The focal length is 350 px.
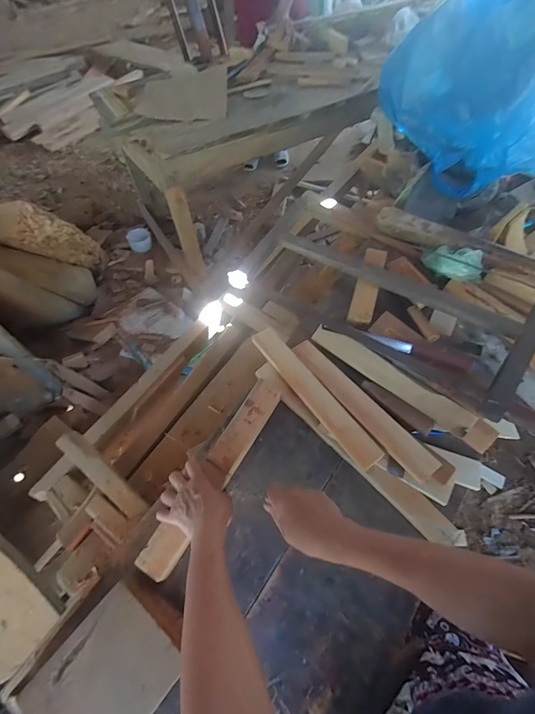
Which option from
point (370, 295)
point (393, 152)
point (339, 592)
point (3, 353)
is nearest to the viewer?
point (339, 592)

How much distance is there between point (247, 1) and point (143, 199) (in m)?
1.166

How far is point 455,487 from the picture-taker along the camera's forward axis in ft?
1.957

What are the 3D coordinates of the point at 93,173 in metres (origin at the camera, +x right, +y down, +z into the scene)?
(-1.208, -1.270, 2.409)

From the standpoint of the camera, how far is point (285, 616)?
521 mm

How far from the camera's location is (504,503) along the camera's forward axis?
125.4 cm

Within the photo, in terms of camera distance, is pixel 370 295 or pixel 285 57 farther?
pixel 285 57

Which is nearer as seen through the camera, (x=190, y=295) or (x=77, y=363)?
(x=77, y=363)

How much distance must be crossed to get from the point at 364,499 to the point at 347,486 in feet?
0.111

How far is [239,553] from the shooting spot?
0.552 m

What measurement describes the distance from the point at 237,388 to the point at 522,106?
923 mm

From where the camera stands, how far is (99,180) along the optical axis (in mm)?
2365

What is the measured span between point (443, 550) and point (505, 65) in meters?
0.972

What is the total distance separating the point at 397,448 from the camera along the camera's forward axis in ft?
1.887

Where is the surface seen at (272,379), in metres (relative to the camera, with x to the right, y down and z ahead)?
(0.010, 0.044, 0.671)

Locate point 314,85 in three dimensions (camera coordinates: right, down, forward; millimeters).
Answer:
(204, -1177, 1507)

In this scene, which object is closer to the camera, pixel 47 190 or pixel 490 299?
pixel 490 299

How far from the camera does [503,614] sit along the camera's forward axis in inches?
12.78

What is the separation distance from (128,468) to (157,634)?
0.956 ft

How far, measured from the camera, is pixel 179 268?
176.2 centimetres

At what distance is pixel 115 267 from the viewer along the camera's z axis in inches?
71.89

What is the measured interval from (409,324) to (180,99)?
1.367 metres

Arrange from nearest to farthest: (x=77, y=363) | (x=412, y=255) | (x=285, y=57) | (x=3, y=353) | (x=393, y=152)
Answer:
1. (x=412, y=255)
2. (x=393, y=152)
3. (x=3, y=353)
4. (x=77, y=363)
5. (x=285, y=57)
